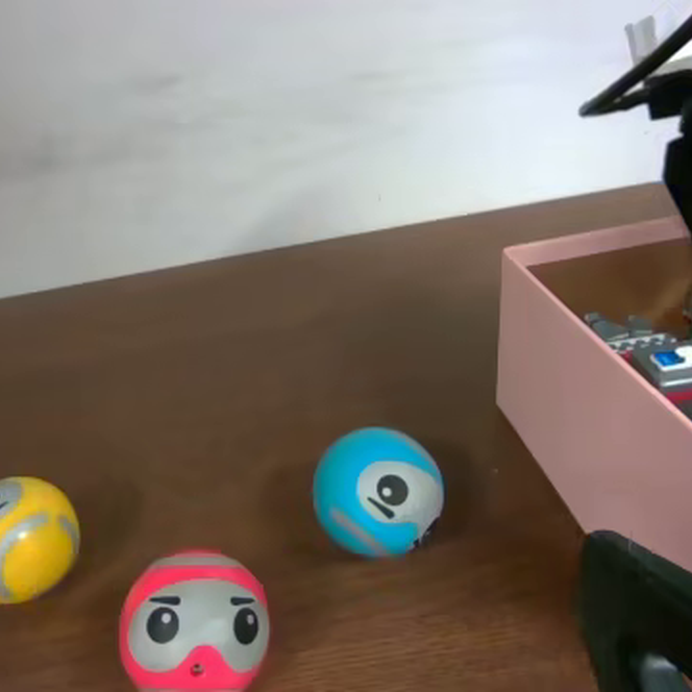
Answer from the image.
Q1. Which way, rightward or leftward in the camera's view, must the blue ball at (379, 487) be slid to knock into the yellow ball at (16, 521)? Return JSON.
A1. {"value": "leftward"}

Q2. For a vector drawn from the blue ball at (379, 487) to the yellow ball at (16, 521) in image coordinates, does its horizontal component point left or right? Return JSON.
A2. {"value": "left"}

